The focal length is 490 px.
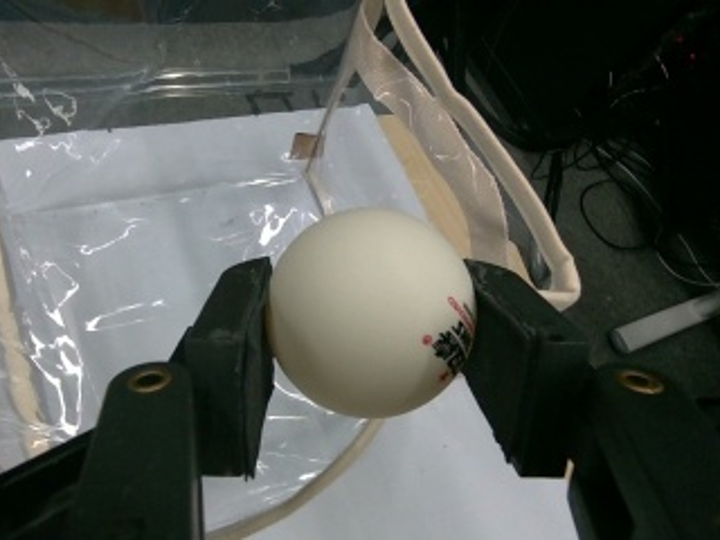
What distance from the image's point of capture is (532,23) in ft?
4.576

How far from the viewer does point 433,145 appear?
0.847 feet

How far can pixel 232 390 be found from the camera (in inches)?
2.70

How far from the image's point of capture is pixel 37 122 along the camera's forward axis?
34.1 cm

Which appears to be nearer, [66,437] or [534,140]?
[66,437]

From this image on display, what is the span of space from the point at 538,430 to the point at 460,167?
19.4cm

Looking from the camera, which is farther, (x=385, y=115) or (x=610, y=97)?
(x=610, y=97)

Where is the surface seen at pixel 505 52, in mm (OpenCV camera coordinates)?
(433, -652, 1496)

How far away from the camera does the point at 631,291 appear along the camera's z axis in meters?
1.441

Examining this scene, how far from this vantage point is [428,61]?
0.690 ft

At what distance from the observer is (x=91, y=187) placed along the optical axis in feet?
1.130

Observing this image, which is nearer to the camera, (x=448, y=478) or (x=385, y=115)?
(x=448, y=478)

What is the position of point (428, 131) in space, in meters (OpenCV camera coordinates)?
(0.035, -0.071, 0.255)

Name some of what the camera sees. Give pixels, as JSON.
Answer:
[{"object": "white ball", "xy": [367, 311]}]

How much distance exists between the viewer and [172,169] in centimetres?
37.6

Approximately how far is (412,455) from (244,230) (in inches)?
8.14

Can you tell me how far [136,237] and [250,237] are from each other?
0.084 meters

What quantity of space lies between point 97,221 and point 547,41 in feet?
4.627
